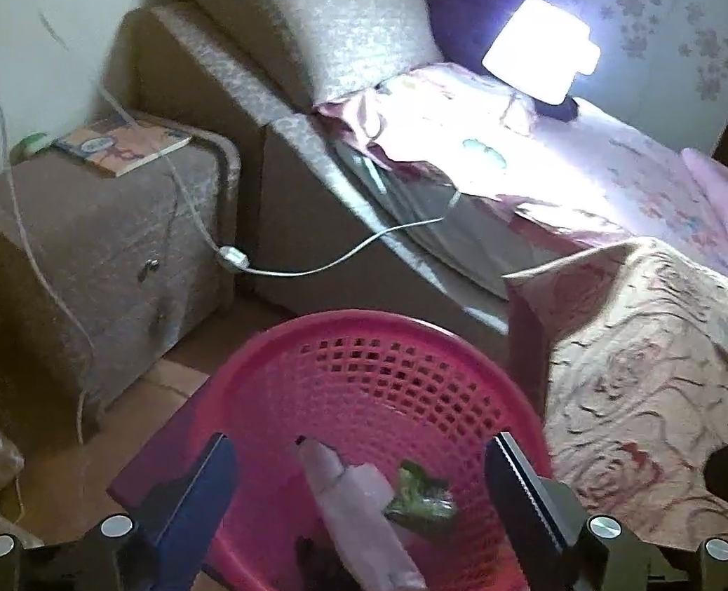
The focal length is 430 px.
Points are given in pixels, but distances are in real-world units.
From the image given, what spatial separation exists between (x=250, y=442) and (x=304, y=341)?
7.6cm

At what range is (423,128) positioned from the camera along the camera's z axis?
0.855 m

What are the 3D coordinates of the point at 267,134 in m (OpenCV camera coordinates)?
(-0.177, -0.302, 0.758)

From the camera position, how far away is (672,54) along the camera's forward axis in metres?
2.382

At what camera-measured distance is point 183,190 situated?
27.10 inches

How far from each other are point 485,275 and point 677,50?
337.1cm

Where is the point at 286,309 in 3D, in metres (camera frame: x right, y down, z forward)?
(-0.182, 0.032, 1.010)

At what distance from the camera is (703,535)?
5.45 inches

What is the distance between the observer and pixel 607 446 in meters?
0.236

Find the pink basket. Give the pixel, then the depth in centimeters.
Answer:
[287, 357], 27.0 centimeters

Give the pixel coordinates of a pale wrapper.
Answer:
(365,531)

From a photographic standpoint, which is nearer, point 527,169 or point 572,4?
point 527,169

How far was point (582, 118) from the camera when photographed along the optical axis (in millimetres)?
1574

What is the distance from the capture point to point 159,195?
64.8 cm

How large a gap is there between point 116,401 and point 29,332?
0.236 meters

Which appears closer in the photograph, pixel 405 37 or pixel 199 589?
pixel 199 589

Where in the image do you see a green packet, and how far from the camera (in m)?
(421,501), 0.291 m

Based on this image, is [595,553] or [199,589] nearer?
[595,553]

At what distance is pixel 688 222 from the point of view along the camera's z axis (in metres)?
0.948

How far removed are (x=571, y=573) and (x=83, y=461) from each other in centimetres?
85.3
